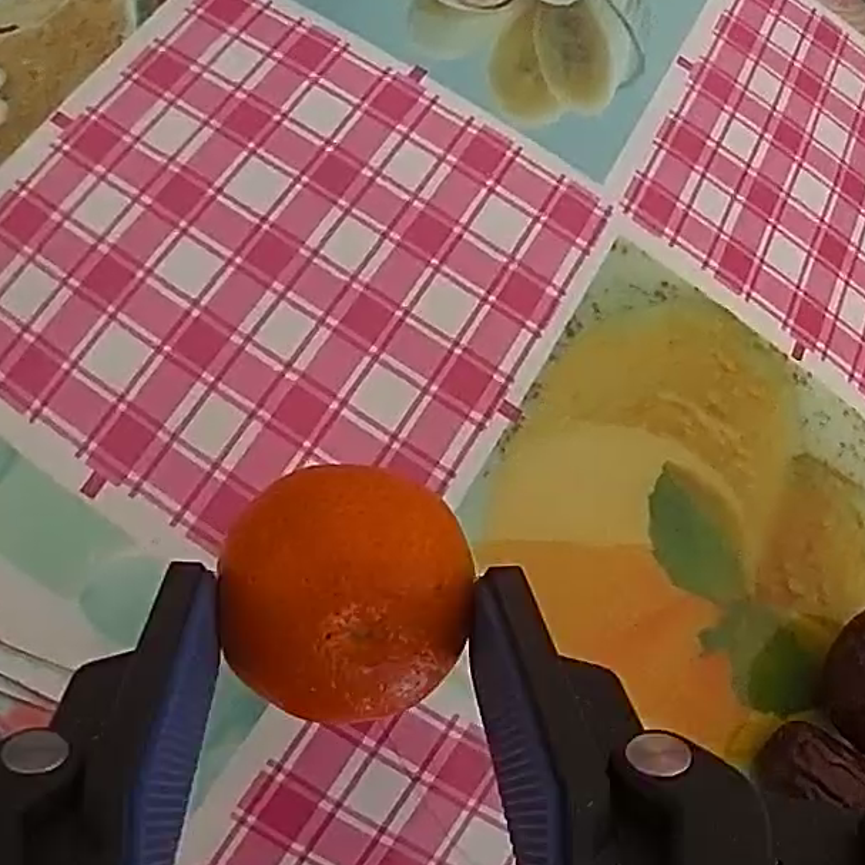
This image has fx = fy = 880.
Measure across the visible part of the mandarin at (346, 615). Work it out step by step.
True size ~ 3.8 cm
Edges: (346, 465), (346, 724)
Apparent size = 724 - 465 = 259 px
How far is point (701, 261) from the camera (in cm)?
21.2
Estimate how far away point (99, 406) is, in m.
0.18
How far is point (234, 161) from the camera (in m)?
0.21
